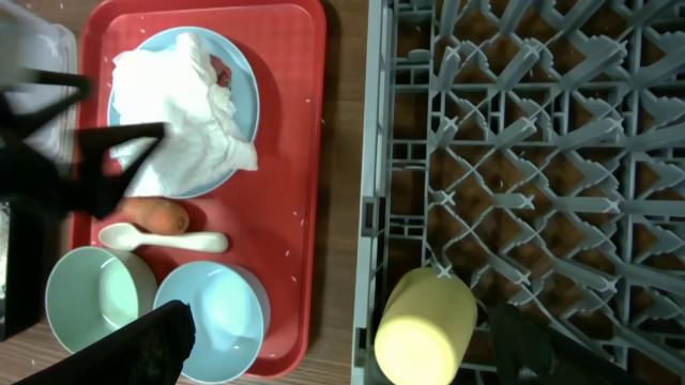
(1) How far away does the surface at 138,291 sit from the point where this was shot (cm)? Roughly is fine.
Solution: ~36 cm.
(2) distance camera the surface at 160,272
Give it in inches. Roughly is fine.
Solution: ~15 in.
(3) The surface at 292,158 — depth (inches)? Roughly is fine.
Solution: ~14 in.
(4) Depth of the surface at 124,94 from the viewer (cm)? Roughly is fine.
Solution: ~37 cm.
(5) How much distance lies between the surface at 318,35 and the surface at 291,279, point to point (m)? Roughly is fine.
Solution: ~0.25 m.
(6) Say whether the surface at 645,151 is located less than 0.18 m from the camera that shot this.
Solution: Nope.
